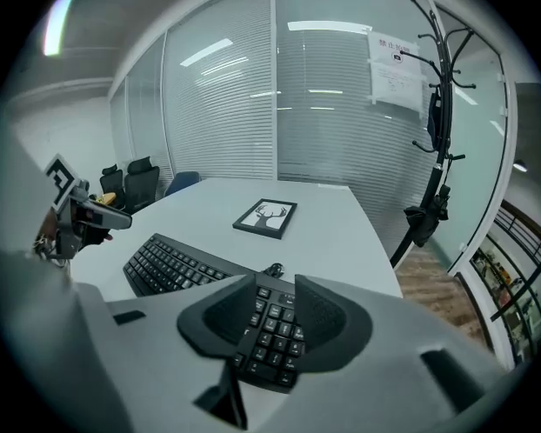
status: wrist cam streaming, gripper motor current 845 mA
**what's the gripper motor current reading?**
The gripper motor current is 845 mA.

**farther from camera: the spot at pixel <269, 233> than the spot at pixel <224, 276>?**
yes

**From where the camera stands, is the spot at pixel <297, 89> or the spot at pixel <270, 275> closer?**
the spot at pixel <270, 275>

**depth of the spot at pixel <172, 115>
Measure in centimeters.**
80.3 cm

**Please tell me whether the number keys at <270, 327> or the spot at pixel <195, 132> is farther from the camera.**
the spot at pixel <195, 132>

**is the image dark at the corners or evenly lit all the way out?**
Dark at the corners

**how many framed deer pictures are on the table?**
Just one

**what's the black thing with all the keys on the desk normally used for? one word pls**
Typing

